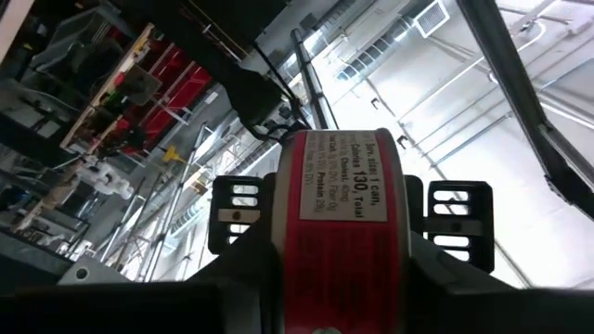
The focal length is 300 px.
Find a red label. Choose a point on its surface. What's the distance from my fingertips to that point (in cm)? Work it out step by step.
Where the fingertips would meet: pixel (327, 219), depth ~ 10.9 cm
Red label: pixel (341, 260), depth ~ 7.4 cm
Forward = object depth - fingertip depth = 7.4 - 10.9 = -3.5 cm
Right of the fingertips ~ 0.0 cm
Down from the fingertips ~ 0.4 cm
Total distance = sqrt(forward**2 + right**2 + down**2) = sqrt((-3.5)**2 + 0.0**2 + 0.4**2) = 3.5 cm
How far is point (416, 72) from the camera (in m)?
3.86
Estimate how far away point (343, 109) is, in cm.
427.7
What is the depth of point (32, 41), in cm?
163.0
